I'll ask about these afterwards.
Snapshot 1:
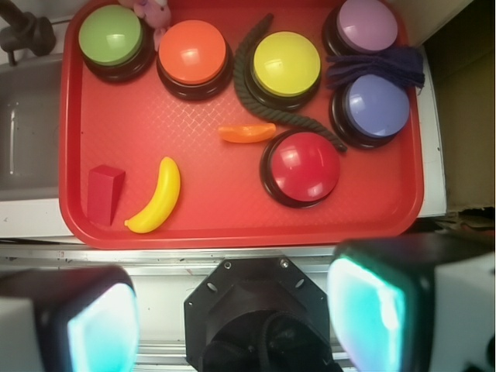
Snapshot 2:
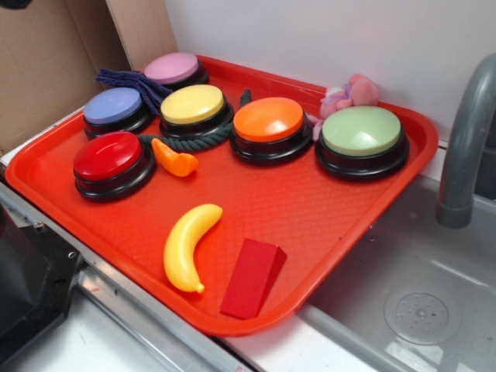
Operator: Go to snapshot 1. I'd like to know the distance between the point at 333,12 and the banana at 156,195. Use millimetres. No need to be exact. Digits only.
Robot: 298
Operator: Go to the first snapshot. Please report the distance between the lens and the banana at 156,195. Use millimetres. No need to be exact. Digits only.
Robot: 277
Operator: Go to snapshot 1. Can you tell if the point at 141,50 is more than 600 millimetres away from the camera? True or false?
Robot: false
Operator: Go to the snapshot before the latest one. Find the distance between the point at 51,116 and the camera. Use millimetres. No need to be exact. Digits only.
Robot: 307
